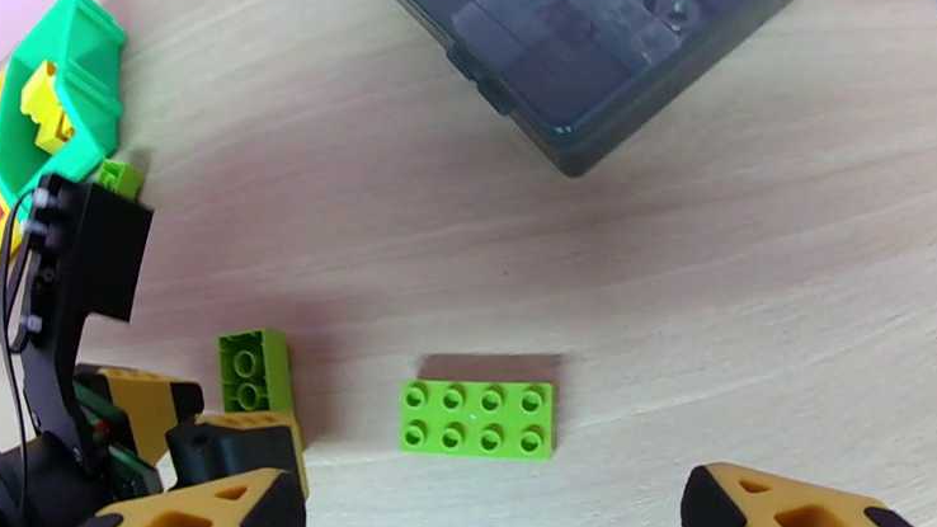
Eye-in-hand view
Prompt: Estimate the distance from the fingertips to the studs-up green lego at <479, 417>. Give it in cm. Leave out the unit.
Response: 11.7

